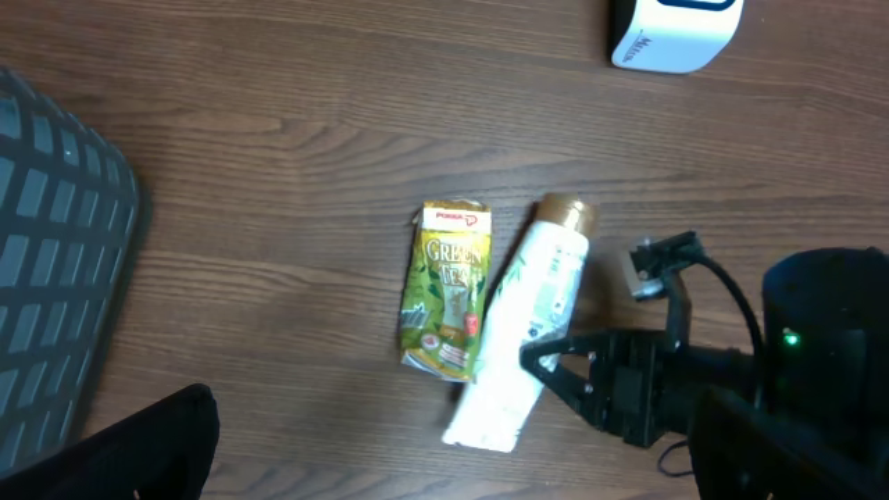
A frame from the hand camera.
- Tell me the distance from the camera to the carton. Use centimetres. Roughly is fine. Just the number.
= 34
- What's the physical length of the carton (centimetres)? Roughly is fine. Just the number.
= 13
